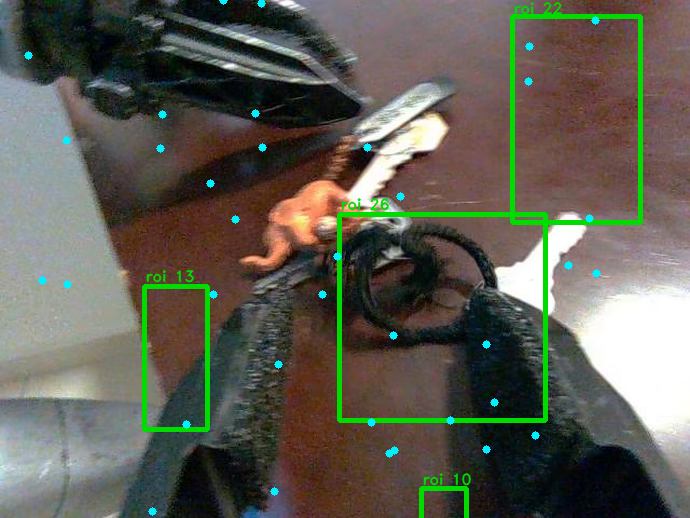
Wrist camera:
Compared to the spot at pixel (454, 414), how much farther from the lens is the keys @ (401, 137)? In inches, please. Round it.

2in

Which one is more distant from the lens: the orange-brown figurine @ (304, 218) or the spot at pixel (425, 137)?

the spot at pixel (425, 137)

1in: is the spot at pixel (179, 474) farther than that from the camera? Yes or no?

yes

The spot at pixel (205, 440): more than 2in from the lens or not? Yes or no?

yes

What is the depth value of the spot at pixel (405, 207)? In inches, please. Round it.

6in

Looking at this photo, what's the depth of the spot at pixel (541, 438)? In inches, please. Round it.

3in

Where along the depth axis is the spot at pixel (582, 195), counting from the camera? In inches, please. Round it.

5in

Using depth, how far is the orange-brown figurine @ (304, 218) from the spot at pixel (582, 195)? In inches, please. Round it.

3in

